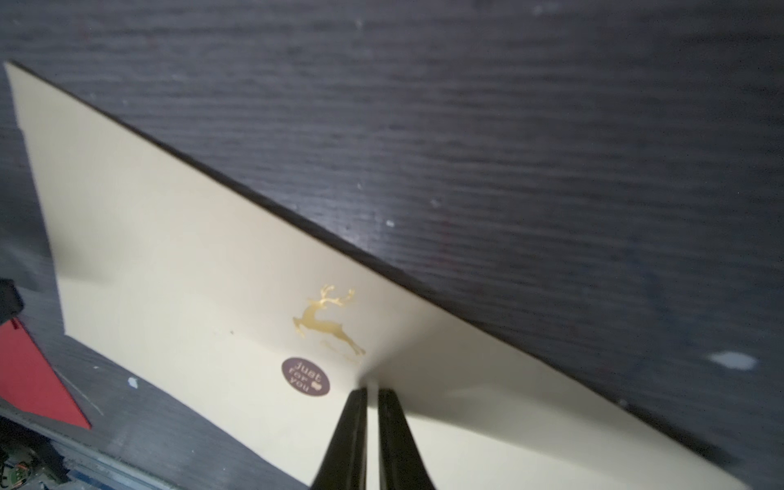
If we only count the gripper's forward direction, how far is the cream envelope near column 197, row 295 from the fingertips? Estimated 0.6 inches.
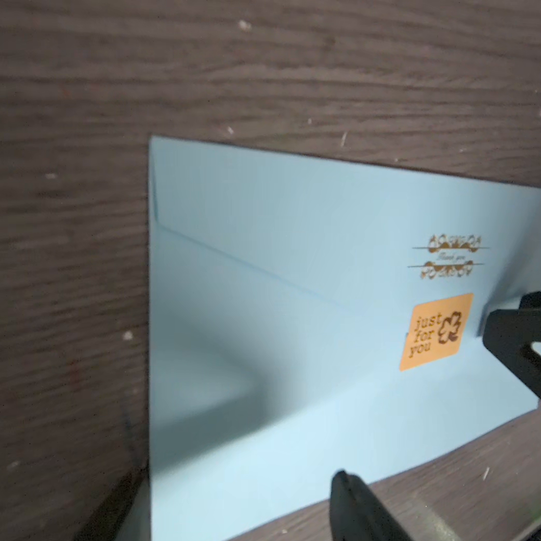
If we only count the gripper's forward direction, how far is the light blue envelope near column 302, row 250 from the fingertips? Estimated 1.1 inches.
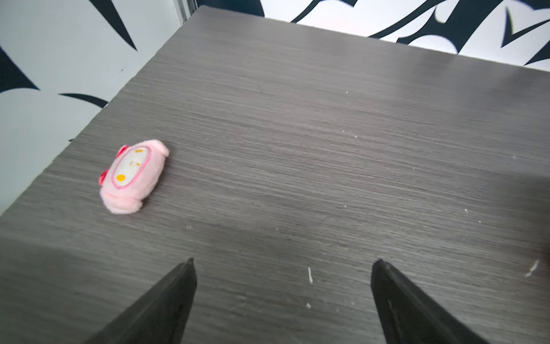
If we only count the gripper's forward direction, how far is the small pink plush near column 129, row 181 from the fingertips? Estimated 2.6 inches.
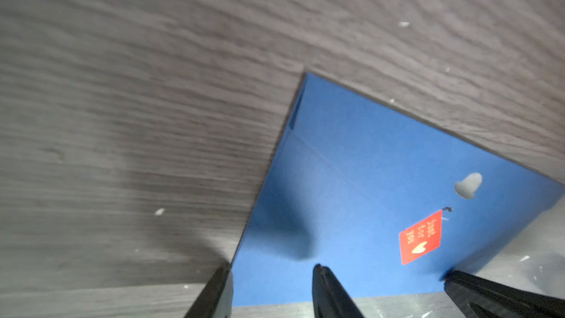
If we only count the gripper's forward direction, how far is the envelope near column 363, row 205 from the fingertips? Estimated 0.5 inches.
